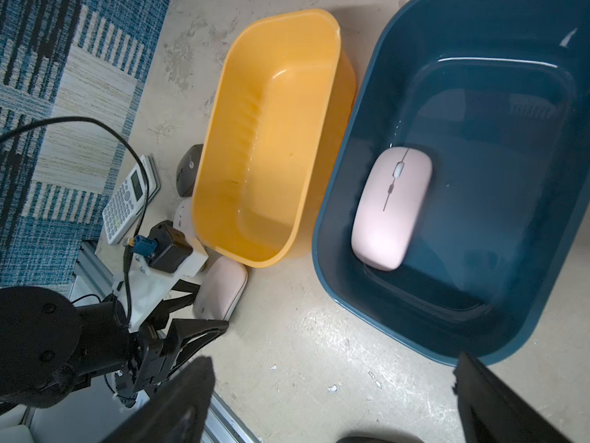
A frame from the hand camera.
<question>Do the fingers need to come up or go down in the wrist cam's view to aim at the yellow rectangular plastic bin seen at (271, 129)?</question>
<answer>Up.</answer>
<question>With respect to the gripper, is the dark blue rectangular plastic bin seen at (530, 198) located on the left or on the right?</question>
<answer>Right.</answer>
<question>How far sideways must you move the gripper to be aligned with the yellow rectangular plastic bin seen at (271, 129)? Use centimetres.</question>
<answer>8.5 centimeters left.</answer>
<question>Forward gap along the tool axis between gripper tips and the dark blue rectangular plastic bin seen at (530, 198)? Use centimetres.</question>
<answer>13.9 centimeters.</answer>
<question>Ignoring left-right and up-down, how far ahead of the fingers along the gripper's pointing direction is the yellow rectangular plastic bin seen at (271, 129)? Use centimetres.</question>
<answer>30.9 centimeters.</answer>
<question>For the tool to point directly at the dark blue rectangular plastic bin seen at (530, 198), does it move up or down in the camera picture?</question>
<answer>Up.</answer>
